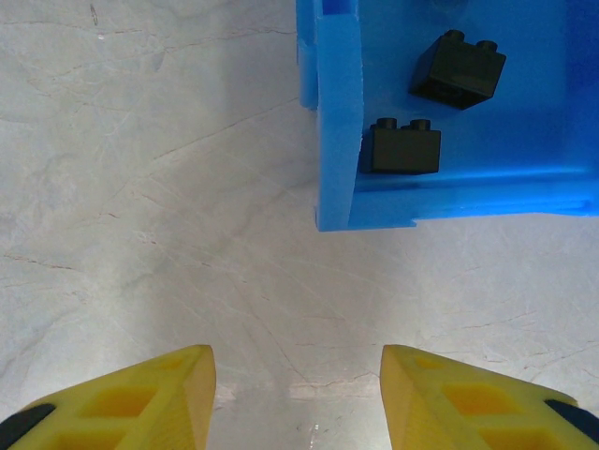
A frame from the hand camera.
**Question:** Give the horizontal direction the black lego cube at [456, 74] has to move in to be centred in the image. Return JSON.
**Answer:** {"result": "left"}

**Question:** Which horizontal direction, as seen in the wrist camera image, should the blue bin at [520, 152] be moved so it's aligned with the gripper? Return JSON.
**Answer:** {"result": "left"}

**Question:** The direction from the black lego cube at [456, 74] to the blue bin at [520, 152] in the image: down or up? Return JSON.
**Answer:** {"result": "down"}

